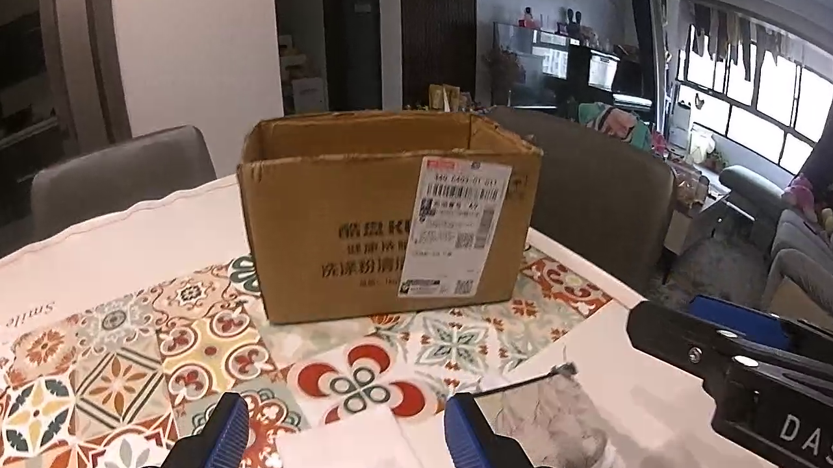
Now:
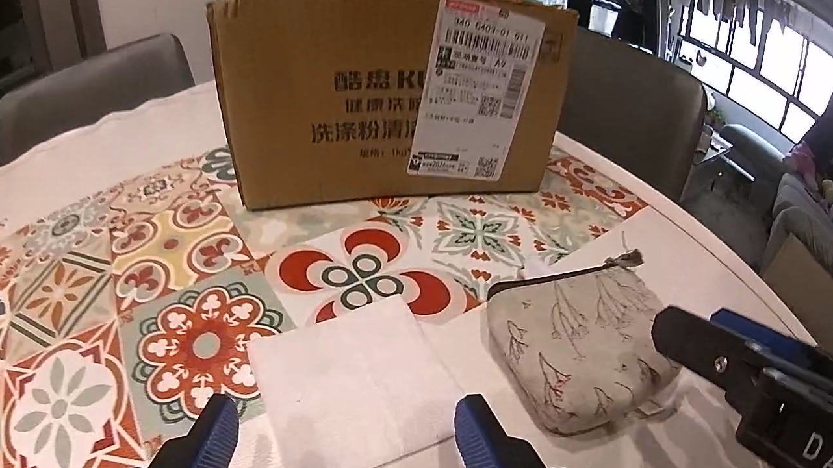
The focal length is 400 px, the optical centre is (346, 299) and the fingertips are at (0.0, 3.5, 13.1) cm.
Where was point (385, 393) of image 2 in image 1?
out of view
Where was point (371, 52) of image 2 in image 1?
[367, 207]
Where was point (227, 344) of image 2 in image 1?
[260, 437]
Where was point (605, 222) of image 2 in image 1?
[566, 324]
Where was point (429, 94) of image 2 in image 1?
[414, 237]
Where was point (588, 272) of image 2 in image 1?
[532, 382]
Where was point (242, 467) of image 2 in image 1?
out of view
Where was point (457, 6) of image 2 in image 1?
[436, 164]
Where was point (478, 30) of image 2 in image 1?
[454, 182]
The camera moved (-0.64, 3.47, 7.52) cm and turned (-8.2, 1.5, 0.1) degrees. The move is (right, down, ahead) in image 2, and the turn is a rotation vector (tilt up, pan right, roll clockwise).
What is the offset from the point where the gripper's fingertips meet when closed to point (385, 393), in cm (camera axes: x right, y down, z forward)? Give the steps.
Same point in image 1: out of view, so can't triangulate
Depth by eye ≈ 16.9 cm
Right of the camera = (x - centre x) × depth / focal length = (385 - 346) × 16.9 / 400 = 1.6 cm
Down from the camera = (y - centre y) × depth / focal length = (393 - 299) × 16.9 / 400 = 4.0 cm
From the fingertips = (right, down, depth) - fingertips = (1.6, 4.0, 16.9) - (0.0, 3.5, 13.1) = (1.6, 0.5, 3.8) cm
Between the fingers? no
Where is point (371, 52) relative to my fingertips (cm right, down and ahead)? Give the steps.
Same point in image 1: (367, 207)
Lens distortion: too large to triangulate
Depth by eye ≈ 19.5 cm
Right of the camera ≈ 1.4 cm
Down from the camera ≈ -14.0 cm
From the fingertips = (right, down, depth) - fingertips = (1.4, -14.0, 19.5) - (0.0, 3.5, 13.1) = (1.4, -17.5, 6.4) cm
Between the fingers? no
